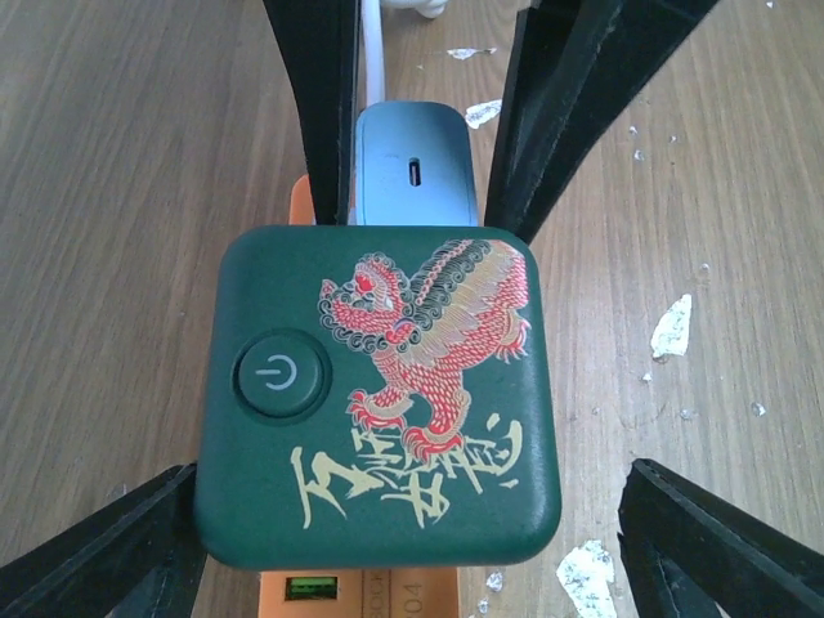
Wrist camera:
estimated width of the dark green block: 5.4 centimetres
